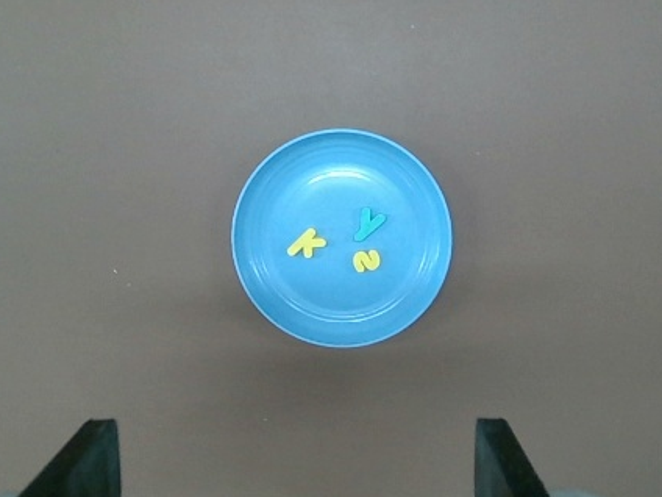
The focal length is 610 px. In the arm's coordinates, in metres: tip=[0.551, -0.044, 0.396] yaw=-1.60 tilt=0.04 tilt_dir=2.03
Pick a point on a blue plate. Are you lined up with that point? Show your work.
Blue plate: at (341, 224)
Going straight down, the gripper lands at: (343, 224)
Gap right in the image ≈ -0.002 m
Gap up in the image ≈ 0.001 m
Image right, in the arm's axes = (cos(yaw), sin(yaw)) = (cos(-1.60), sin(-1.60)) = (-0.029, -1.000)
Image up, in the arm's axes = (-sin(yaw), cos(yaw)) = (1.000, -0.029)
Move = gap right · image right + gap up · image up = -0.002 · (-0.029, -1.000) + 0.001 · (1.000, -0.029) = (0.001, 0.002) m
Goal = tip + move = (0.551, -0.044) + (0.001, 0.002) = (0.552, -0.042) m
Distance to move = √(0.001² + 0.002²) = 0.002 m
Lined up (within 0.02 m)? 0.002 < 0.02, so yes
